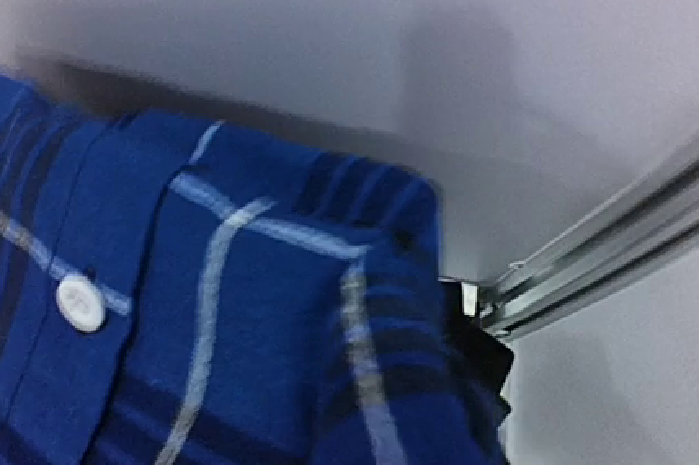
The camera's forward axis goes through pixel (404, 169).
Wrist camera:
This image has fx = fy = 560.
If the gripper had to move its fingertip point to the white button, what x, y, z displacement in cm along the camera axes (x right, y up, z backward) would that be?
(-9.1, 1.6, -4.0)
